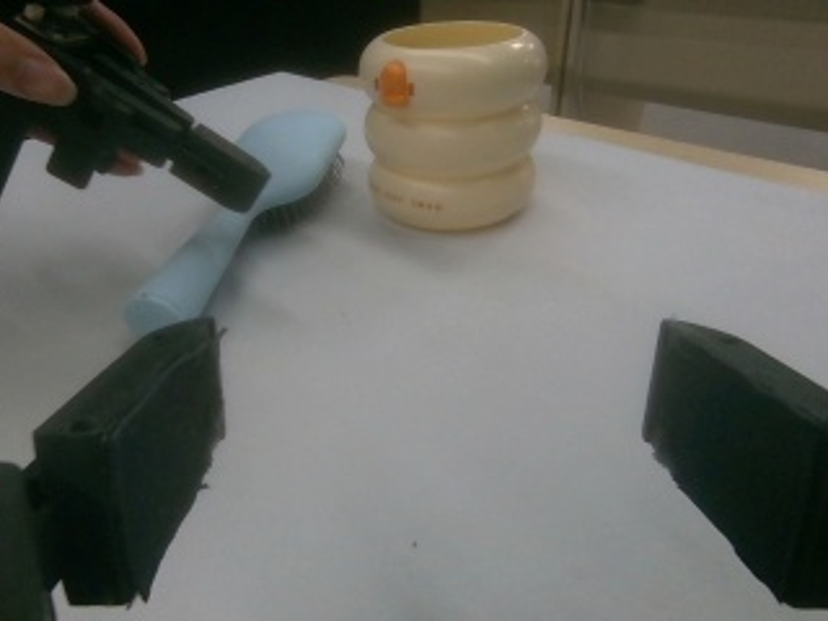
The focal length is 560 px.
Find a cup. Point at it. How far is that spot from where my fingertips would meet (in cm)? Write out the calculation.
Where the fingertips would meet: pixel (429, 343), depth ≈ 11.2 cm
Cup: pixel (451, 73), depth ≈ 28.1 cm
Forward = object depth - fingertip depth = 28.1 - 11.2 = 16.9 cm
Right of the fingertips ≈ 2.5 cm
Down from the fingertips ≈ -12.5 cm
Straight-line distance = sqrt(forward^2 + right^2 + down^2) = sqrt(16.9^2 + 2.5^2 + (-12.5)^2) = 21.2 cm
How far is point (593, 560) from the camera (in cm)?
16.5
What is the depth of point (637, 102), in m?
1.580
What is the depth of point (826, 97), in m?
1.295
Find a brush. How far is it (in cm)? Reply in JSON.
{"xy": [296, 138], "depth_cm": 36.1}
